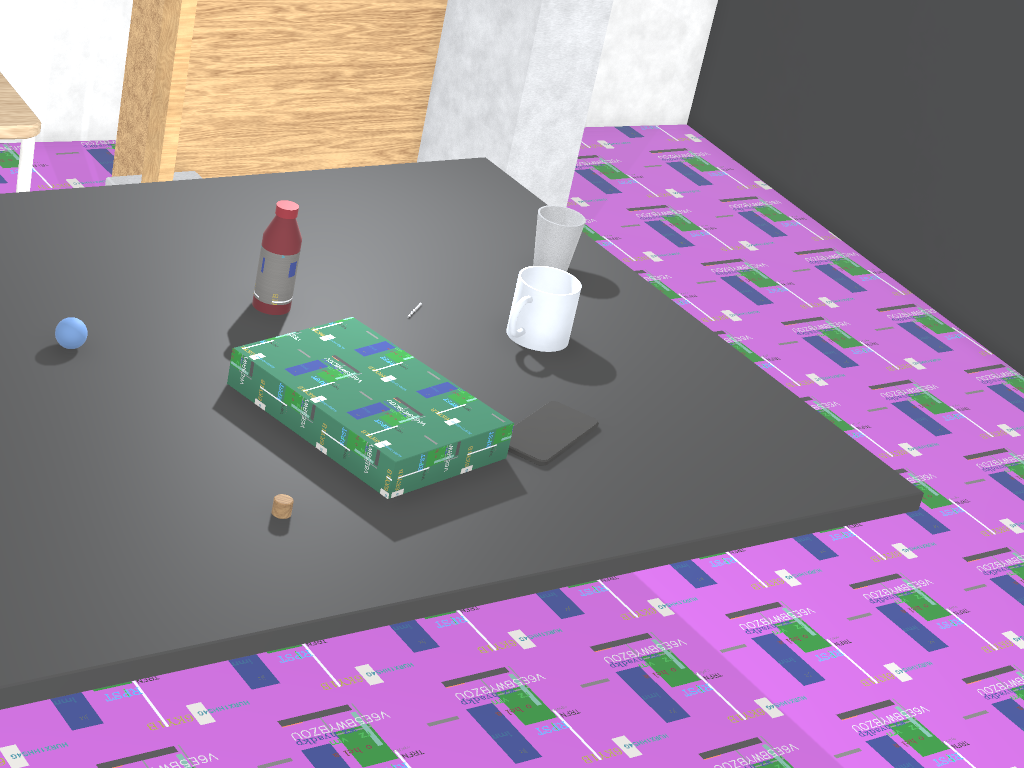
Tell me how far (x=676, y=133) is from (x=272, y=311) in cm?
372.9

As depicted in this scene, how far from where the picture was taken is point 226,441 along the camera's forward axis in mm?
2623

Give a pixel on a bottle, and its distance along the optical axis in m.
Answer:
(278, 261), 2.899 m

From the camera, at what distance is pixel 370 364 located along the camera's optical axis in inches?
108.47

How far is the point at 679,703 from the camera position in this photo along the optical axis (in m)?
3.949

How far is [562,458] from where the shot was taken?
274.9 cm

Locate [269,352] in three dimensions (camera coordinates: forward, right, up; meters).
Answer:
(2.730, -0.302, 0.039)

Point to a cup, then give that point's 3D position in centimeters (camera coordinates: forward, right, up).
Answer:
[557,236], at (317.6, 6.6, 21.4)

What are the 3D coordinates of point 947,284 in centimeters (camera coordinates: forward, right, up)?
(569.0, 113.2, 25.9)

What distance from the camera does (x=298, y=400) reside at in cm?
265.5

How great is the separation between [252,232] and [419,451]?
0.689m

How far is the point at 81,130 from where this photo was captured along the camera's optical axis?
559.6cm

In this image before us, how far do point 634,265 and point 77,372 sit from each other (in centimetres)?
304.7

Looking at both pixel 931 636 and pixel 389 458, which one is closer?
pixel 389 458

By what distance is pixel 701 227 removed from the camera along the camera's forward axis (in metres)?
5.918

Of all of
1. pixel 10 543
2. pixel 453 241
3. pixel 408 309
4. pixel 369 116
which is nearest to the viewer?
pixel 10 543

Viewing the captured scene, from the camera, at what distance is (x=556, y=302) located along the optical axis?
2965 millimetres

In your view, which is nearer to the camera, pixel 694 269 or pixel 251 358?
pixel 251 358

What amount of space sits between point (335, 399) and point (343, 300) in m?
0.383
